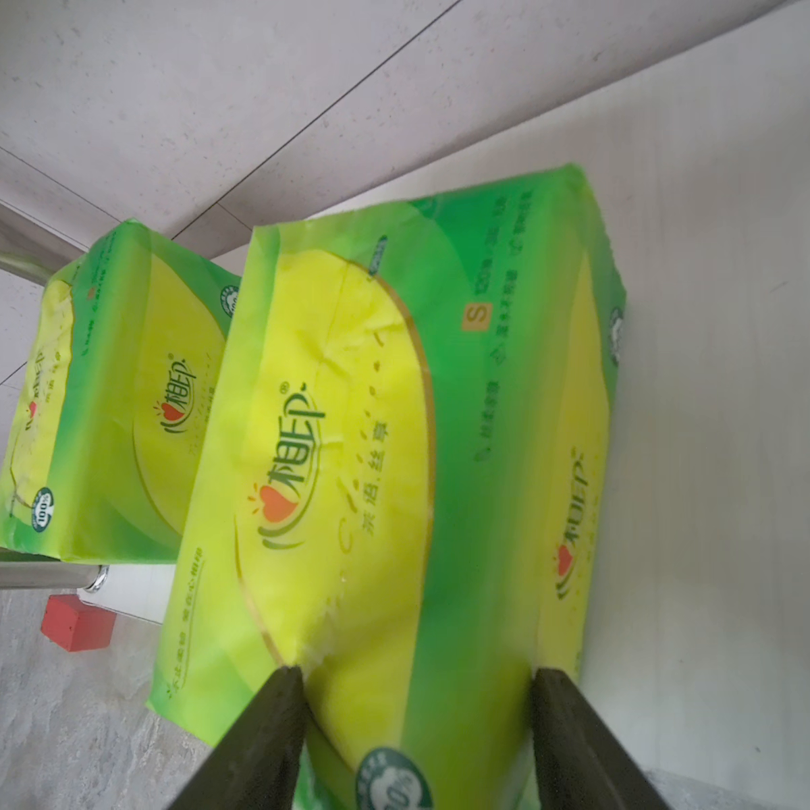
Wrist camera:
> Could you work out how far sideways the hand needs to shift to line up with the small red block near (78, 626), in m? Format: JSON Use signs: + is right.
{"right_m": -0.267}
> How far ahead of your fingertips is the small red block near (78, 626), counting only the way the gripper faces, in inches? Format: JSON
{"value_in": 7.5}
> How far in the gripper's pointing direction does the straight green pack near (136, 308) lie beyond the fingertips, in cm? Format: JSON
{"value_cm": 13.2}
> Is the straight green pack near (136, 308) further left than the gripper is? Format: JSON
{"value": true}
